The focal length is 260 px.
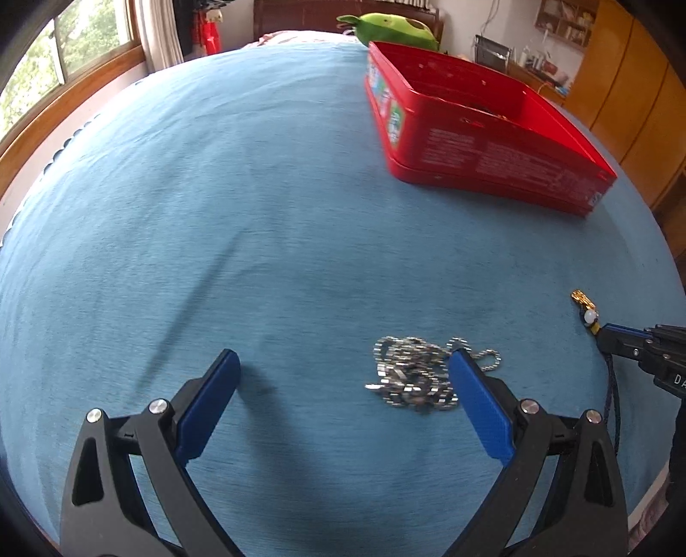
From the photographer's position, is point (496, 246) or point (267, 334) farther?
point (496, 246)

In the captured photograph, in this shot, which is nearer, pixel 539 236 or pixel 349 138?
pixel 539 236

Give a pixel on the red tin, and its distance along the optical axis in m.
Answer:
[484, 141], 0.152 m

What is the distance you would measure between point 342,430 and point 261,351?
55mm

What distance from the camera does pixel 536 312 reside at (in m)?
0.15

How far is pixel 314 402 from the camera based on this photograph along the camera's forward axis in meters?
0.12

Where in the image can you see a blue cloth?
[257, 214]

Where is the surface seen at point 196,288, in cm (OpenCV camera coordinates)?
(-8.6, 0.4, 13.6)

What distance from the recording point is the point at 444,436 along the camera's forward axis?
10.9 cm

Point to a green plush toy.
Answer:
(394, 28)

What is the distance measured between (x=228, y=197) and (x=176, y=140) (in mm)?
138

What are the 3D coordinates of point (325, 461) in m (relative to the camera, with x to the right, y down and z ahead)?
(-0.009, 0.083, 0.101)

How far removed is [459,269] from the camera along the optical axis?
0.511 feet

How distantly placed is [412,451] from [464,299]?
0.298ft

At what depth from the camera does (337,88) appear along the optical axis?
0.28m

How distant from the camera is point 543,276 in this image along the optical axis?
0.16m

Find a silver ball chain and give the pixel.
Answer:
[413, 373]

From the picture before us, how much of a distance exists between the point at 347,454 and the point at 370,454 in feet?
0.04

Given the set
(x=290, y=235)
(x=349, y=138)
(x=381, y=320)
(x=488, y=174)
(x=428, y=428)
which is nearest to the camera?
(x=428, y=428)

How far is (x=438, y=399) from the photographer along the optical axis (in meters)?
0.12

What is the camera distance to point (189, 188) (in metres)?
0.17
